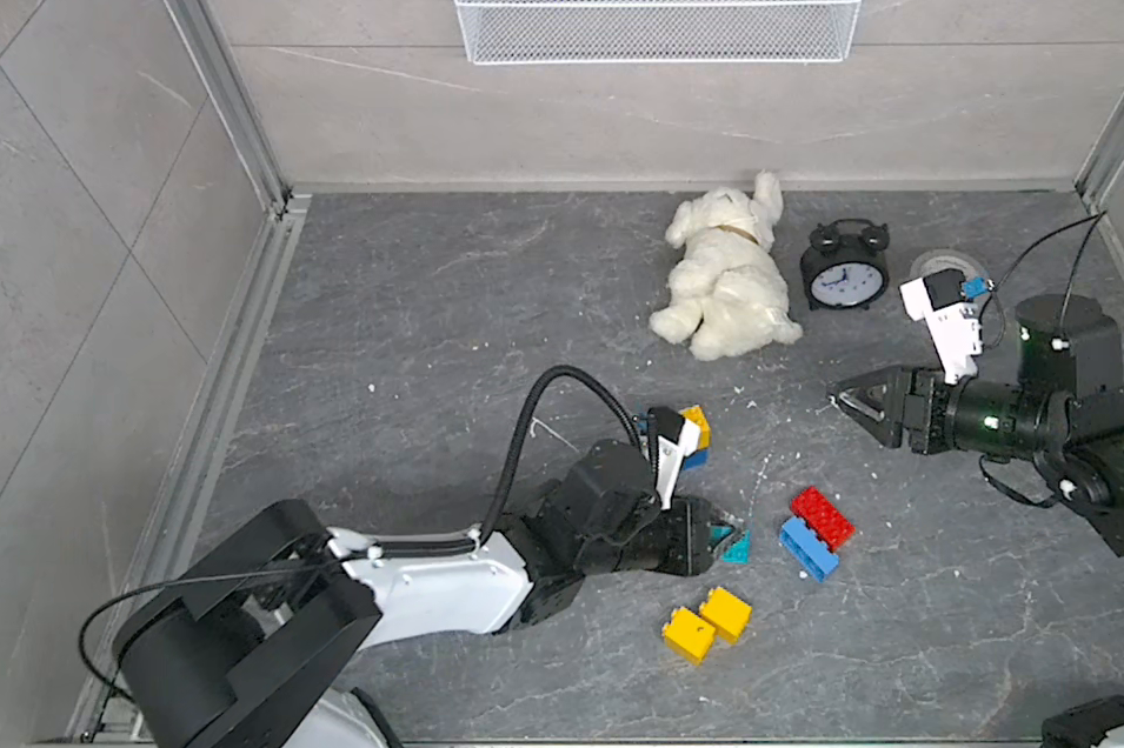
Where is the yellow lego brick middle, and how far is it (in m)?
(730, 616), 0.831 m
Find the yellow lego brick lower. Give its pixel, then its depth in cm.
(692, 635), 81.8 cm
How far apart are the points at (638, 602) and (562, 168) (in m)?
0.62
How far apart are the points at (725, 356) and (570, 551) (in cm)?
40.8
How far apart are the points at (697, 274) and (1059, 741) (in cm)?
54.6
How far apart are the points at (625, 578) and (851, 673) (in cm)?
23.6
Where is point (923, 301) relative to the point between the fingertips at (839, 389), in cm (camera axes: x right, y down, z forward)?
5.7, -8.1, -5.3
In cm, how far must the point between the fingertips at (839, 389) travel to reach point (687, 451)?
15.3
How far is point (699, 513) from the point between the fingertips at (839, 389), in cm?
16.5
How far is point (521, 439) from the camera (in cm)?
69.2
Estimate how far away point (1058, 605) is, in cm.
86.5
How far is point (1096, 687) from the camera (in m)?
0.82
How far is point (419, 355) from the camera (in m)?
1.06
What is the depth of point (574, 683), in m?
0.82
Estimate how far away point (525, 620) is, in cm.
65.4
